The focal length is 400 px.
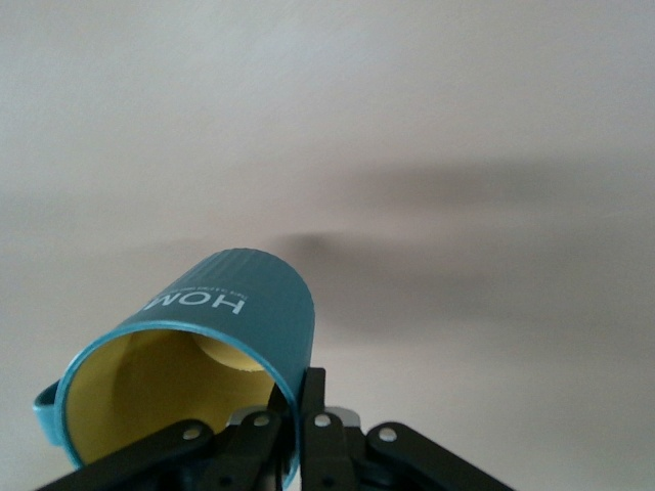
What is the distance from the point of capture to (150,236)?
12.34 inches

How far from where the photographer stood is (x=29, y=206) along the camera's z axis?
0.32m

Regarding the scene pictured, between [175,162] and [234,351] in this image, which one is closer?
[234,351]

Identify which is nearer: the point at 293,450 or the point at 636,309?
the point at 293,450

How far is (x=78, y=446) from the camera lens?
13.1cm

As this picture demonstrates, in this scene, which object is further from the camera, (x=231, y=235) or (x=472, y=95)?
(x=231, y=235)

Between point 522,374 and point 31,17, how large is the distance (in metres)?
0.45

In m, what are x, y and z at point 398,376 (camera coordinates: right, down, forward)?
(0.058, 0.110, 0.333)

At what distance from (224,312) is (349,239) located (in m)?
0.18

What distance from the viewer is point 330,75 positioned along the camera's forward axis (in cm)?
25.9

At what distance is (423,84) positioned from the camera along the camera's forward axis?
255 mm

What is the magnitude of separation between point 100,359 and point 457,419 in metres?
0.30

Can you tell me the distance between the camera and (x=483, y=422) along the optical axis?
1.117 feet

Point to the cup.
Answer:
(220,339)

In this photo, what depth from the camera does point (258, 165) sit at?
284 mm

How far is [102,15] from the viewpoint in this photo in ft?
0.86

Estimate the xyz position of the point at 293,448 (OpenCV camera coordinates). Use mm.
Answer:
(-12, 68, 133)

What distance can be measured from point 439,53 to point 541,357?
0.791ft
